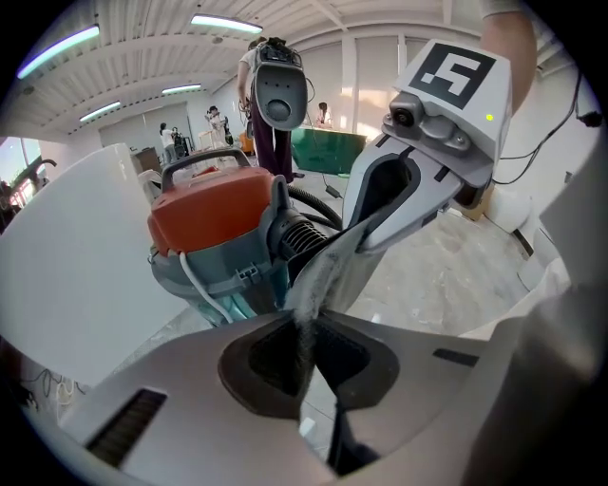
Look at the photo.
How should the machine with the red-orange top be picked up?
Lift it by the grey carrying handle on top and keep its hose from snagging.
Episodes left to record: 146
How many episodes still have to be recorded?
There are 146 episodes left to record.
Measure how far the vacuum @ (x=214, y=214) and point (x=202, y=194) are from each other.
2.4cm
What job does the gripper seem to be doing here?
Handling part of a vacuum cleaner
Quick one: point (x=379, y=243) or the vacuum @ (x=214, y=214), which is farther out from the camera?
the vacuum @ (x=214, y=214)
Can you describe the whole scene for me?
A gripper's jaws reach in from the bottom of a wide fisheye view, next to a second gripper with a black and white marker on it. Between and behind them is a machine with a red-orange top, a teal-grey body and a black hose. The background is a bright white room with ceiling lights, a green table and several people.
